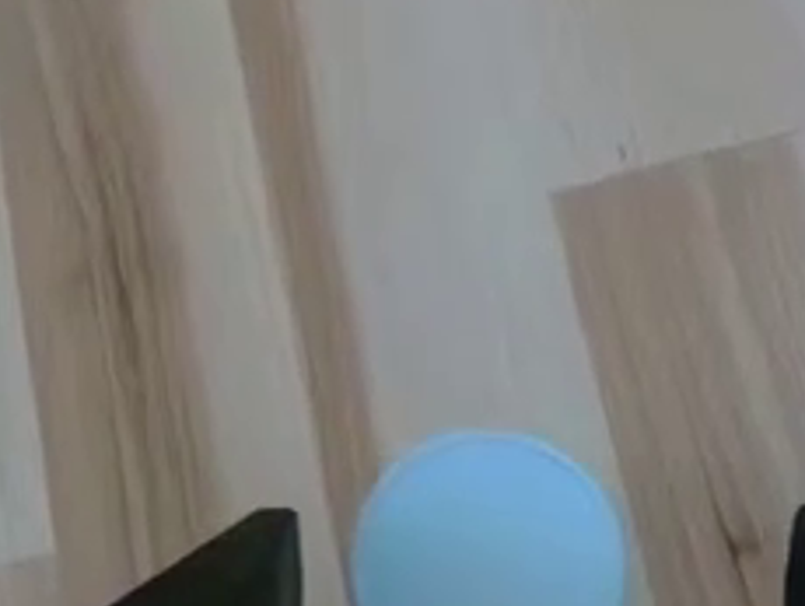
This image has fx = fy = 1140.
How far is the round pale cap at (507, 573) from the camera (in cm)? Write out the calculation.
Physical size ≈ 2.6 cm
Edges: (351, 560), (623, 584)
Size in the image = sqrt((623 - 351)^2 + (584 - 560)^2) = 273 px
Depth = focal length * physical size / size in the image = 1140 * 2.6 / 273 = 10.9 cm
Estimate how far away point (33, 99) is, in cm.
19.5
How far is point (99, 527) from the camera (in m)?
0.181
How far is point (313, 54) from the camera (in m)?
0.188
